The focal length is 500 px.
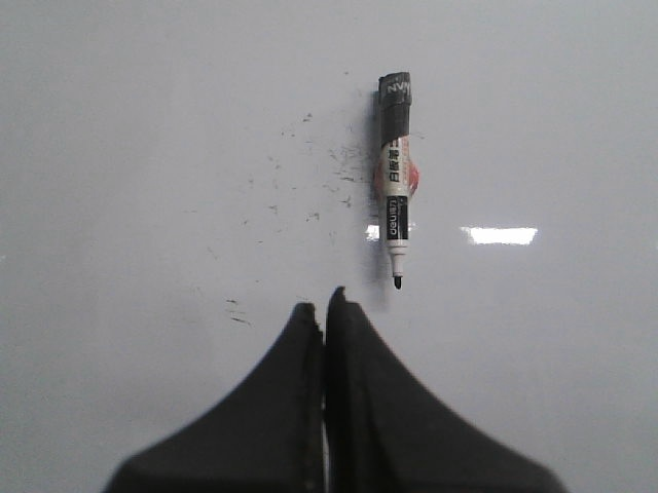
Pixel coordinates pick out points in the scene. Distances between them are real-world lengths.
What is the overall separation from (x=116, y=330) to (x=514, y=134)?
304mm

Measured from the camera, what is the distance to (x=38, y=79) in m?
0.357

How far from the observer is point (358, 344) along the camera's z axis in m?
0.093

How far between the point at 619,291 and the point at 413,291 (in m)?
0.135

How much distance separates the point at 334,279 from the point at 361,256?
24mm

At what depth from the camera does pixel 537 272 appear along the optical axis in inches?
13.44

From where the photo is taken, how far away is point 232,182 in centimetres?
35.1

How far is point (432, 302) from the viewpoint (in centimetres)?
34.2

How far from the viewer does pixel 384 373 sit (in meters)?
0.083

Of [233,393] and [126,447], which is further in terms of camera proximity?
[126,447]

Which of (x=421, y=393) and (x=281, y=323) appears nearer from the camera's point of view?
(x=421, y=393)

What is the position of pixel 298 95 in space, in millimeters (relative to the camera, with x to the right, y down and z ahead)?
(-22, -91, 355)

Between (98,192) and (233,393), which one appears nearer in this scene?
(233,393)

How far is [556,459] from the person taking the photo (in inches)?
12.97

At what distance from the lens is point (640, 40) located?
1.163 feet

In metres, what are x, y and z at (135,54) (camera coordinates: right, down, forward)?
(-0.137, -0.119, 0.358)

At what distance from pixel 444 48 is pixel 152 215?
23.5cm

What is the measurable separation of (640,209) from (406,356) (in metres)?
0.186

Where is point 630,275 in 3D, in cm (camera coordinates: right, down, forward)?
(20.0, 3.5, 33.8)

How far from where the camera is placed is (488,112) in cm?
35.2

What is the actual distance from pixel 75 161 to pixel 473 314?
0.293 m
